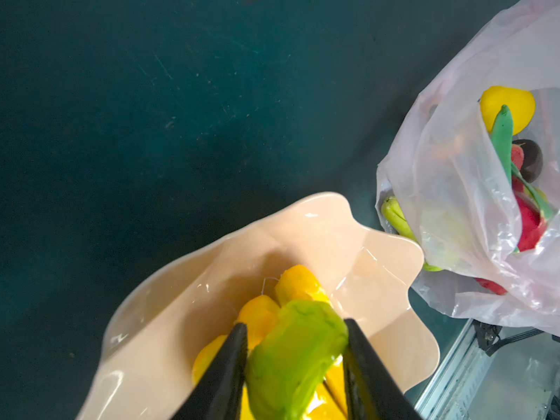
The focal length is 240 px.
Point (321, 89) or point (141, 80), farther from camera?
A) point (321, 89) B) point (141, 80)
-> A
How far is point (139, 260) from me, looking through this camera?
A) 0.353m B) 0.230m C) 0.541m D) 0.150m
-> D
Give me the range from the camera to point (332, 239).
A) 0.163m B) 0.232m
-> A
